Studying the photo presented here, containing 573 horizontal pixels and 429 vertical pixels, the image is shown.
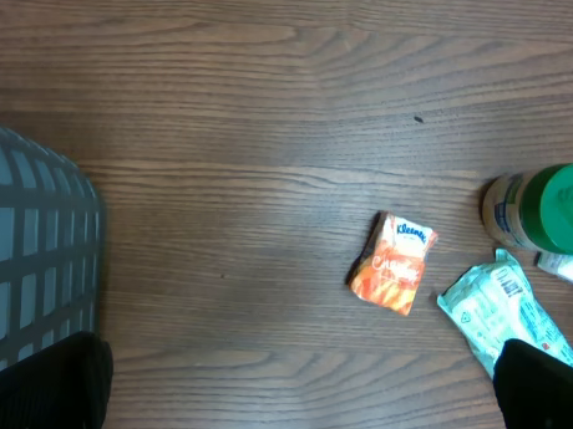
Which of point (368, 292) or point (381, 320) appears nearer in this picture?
point (368, 292)

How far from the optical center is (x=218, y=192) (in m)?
0.35

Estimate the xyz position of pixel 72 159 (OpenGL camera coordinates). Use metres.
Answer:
(-0.184, 0.047, -0.353)

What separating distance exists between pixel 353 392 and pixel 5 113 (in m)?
0.39

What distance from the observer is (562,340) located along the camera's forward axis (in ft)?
1.07

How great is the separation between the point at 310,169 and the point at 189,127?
0.364ft

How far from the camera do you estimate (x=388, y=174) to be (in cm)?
35.4

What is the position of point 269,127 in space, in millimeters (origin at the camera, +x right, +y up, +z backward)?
(-14, 76, -354)

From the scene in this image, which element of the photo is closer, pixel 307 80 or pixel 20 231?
pixel 20 231

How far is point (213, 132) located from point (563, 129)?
314 millimetres

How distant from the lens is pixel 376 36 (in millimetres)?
354

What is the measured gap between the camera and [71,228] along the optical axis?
0.28 metres

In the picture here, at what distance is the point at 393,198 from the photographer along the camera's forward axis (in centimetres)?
35.5

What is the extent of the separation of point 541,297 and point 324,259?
0.20 metres

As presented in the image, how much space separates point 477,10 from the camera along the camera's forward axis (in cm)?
35.4

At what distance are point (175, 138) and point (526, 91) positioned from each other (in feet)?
1.03

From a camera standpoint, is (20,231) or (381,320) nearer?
(20,231)

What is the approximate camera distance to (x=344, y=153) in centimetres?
35.4

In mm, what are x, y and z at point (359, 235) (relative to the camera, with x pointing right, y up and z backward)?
(64, -19, -355)

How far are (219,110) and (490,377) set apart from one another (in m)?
0.34

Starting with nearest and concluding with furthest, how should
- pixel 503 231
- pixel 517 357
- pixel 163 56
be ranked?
pixel 517 357, pixel 503 231, pixel 163 56

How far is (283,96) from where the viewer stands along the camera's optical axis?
35.4 centimetres

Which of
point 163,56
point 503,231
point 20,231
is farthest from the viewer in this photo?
point 163,56
